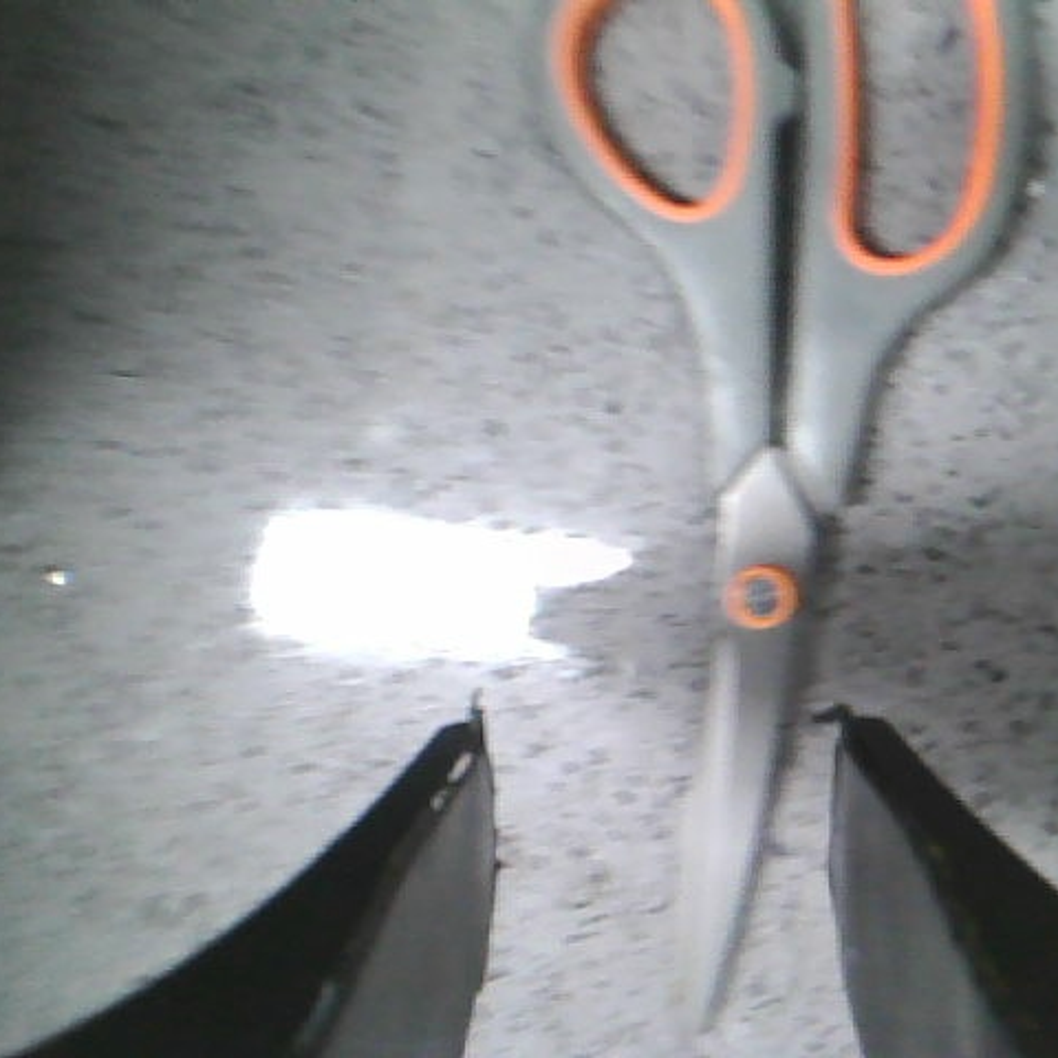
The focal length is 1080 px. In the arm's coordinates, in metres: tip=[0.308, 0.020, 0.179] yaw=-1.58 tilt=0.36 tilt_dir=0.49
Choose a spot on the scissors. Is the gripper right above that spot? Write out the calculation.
Scissors: at (849, 303)
Where the gripper would land: (738, 675)
Error right in the image ≈ 0.020 m
Error up in the image ≈ 0.061 m
Image right, in the arm's axes = (cos(yaw), sin(yaw)) = (cos(-1.58), sin(-1.58)) = (-0.009, -1.000)
Image up, in the arm's axes = (-sin(yaw), cos(yaw)) = (1.000, -0.009)
Move = error right × image right + error up × image up = 0.020 × (-0.009, -1.000) + 0.061 × (1.000, -0.009) = (0.061, -0.021) m
Goal = tip + move = (0.308, 0.020) + (0.061, -0.021) = (0.369, -0.001) m
Length of the move = √(0.061² + (-0.021)²) = 0.065 m
Lined up (within 0.02 m)? 0.065 ≥ 0.02, so no
